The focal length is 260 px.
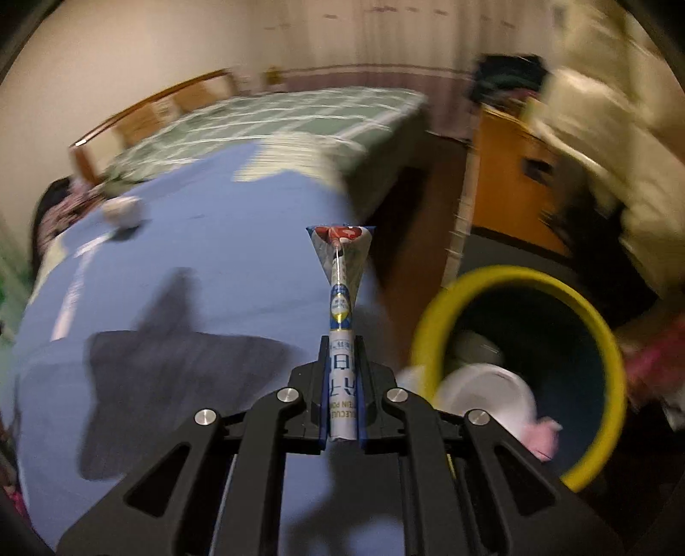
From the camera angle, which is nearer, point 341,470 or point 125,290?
point 341,470

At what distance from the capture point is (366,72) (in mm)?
2122

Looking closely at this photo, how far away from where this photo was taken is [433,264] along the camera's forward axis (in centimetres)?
128.9

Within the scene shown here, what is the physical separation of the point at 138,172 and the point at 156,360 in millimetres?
1624

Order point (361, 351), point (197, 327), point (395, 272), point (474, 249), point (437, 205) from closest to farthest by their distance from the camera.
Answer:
1. point (361, 351)
2. point (197, 327)
3. point (474, 249)
4. point (395, 272)
5. point (437, 205)

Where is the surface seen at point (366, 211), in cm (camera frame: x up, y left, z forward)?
(29.5, -11.3, 109.7)

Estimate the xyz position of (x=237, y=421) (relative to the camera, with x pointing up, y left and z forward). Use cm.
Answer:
(-4.4, 3.2, 6.9)

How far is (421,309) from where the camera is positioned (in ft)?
3.70

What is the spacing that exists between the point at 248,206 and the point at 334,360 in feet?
0.74

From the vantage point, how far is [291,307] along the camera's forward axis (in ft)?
0.58

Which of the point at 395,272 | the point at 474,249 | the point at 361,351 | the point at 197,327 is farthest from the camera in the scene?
the point at 395,272

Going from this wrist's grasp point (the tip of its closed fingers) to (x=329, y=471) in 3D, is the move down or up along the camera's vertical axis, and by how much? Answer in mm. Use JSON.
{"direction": "down", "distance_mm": 61}

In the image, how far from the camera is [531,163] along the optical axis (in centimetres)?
61.2

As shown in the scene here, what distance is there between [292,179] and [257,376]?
22.9cm

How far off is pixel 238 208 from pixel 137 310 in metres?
0.15

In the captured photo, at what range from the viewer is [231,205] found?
0.895 feet

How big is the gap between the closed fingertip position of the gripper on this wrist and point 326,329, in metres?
0.04

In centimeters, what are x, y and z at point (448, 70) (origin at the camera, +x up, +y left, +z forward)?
(199.8, -103.7, 174.4)

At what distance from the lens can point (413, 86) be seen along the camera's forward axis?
79.68 inches

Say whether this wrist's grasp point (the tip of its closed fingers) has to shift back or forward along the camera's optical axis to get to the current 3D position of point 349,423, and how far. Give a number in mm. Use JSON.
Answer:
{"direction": "back", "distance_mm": 54}

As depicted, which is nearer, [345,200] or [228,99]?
[345,200]

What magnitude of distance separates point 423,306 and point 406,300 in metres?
0.09

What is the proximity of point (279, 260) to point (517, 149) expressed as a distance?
1065 mm

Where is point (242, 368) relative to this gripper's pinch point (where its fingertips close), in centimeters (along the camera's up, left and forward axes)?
(-1.9, 6.1, 2.0)

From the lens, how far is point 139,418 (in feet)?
0.41

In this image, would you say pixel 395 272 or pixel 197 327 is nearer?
pixel 197 327

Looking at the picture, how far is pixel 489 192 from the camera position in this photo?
563mm
